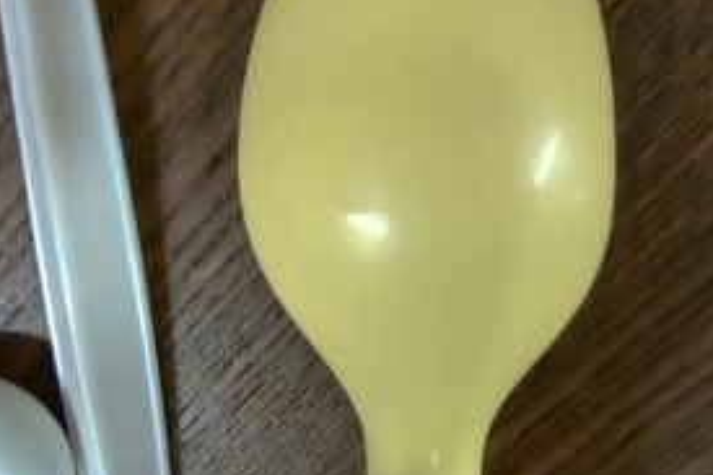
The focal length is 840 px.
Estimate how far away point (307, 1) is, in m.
0.072
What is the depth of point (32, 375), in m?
0.093
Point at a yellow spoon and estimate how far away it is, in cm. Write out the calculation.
Pixel: (426, 112)
Edge pixels: (270, 279), (592, 279)
Span in the image = 592 − 270 = 322 px
Physical span ≈ 3.0 cm
Depth = focal length × physical span / span in the image = 840 × 3.0 / 322 = 7.8 cm
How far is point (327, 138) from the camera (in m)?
0.073
